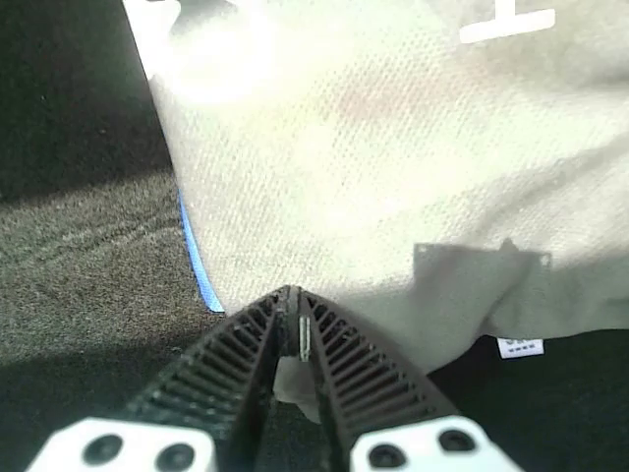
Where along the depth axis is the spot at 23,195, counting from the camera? 20.7 centimeters
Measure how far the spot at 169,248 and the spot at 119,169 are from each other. 4.2 centimeters
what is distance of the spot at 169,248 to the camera 21.4 centimeters
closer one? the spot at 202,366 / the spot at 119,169 The spot at 202,366
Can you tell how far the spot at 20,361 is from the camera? 22.9 centimeters
